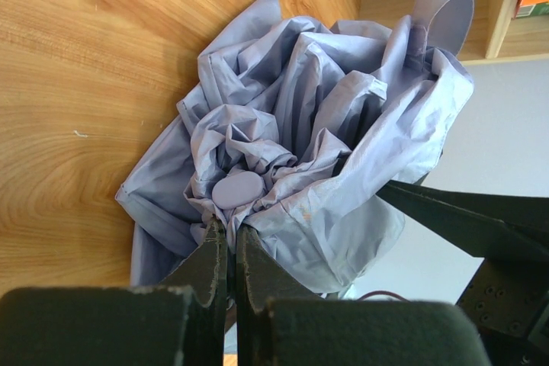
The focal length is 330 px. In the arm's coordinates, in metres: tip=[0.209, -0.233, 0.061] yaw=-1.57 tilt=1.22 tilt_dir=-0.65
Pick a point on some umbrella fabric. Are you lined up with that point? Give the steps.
Umbrella fabric: at (320, 108)
Where the gripper would land if lowered straight down: (232, 224)
Gap right in the picture ≈ 0.050 m
Gap up in the picture ≈ 0.059 m
Picture right, in the arm's axes = (cos(yaw), sin(yaw)) = (cos(-1.57), sin(-1.57)) = (0.001, -1.000)
Picture up, in the arm's axes = (-sin(yaw), cos(yaw)) = (1.000, 0.001)
Move = gap right * picture right + gap up * picture up = 0.050 * (0.001, -1.000) + 0.059 * (1.000, 0.001) = (0.059, -0.050) m
Target = tip + move = (0.209, -0.233) + (0.059, -0.050) = (0.268, -0.283) m
Distance to move = sqrt(0.059^2 + (-0.050)^2) = 0.077 m
Lined up (within 0.02 m)? 0.077 >= 0.02, so no
